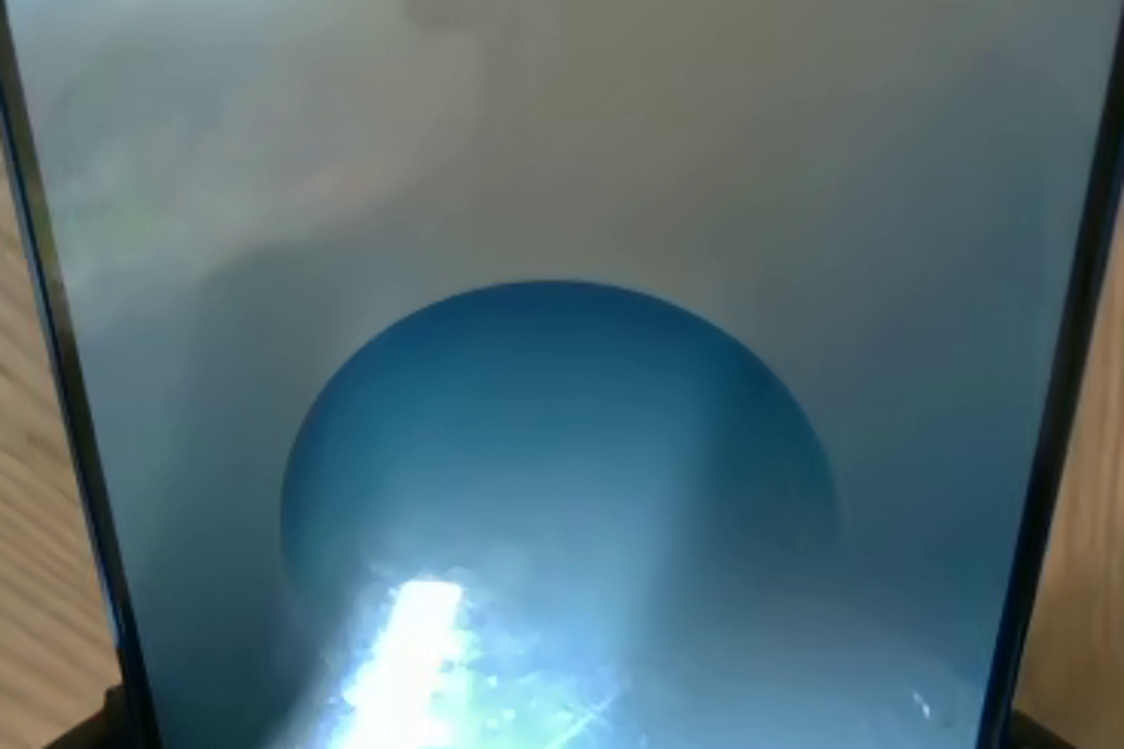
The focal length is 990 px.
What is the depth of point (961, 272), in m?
0.070
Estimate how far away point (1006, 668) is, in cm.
8.3
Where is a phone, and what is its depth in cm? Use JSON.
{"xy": [568, 184], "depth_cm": 6.9}
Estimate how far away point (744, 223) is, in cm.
6.9
